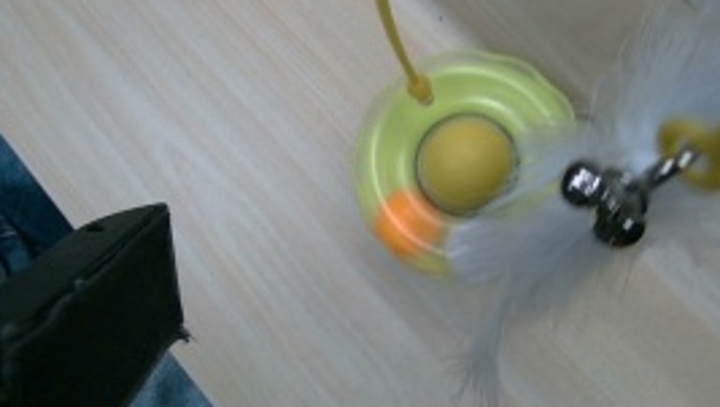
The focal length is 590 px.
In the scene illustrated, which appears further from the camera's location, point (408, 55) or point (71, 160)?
point (71, 160)

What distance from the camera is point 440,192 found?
212 mm

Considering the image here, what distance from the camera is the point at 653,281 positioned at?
0.781ft

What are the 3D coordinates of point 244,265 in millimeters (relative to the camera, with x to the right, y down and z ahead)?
(-54, 29, 284)

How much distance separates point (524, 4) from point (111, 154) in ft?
0.71

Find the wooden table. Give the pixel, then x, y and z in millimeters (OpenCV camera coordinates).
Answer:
(176, 66), at (-92, -70, 302)

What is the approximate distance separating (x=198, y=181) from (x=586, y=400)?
8.02 inches

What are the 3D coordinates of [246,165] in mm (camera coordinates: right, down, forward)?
(-54, -18, 288)

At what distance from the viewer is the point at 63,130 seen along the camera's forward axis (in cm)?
31.4

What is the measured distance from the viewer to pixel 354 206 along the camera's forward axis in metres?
0.27

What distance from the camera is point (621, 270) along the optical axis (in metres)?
0.24

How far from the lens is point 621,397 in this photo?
238 mm

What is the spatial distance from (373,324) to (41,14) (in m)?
0.24

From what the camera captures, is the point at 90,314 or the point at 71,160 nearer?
the point at 90,314

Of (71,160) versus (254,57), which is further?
(71,160)

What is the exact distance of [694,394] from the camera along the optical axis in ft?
0.76

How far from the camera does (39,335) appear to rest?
6.3 centimetres
